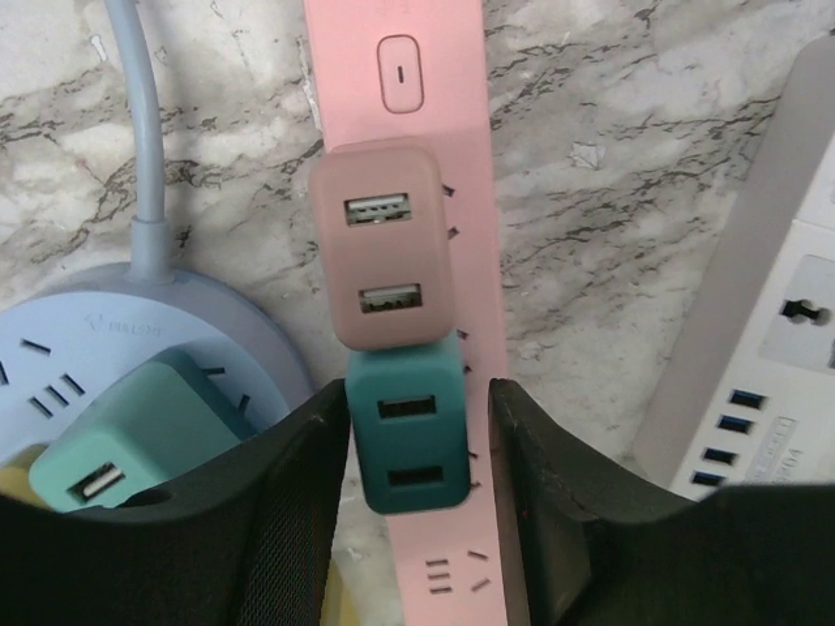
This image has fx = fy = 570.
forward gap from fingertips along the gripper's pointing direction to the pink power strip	6.1 cm
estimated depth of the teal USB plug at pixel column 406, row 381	12.1 cm
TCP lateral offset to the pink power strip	0.4 cm left
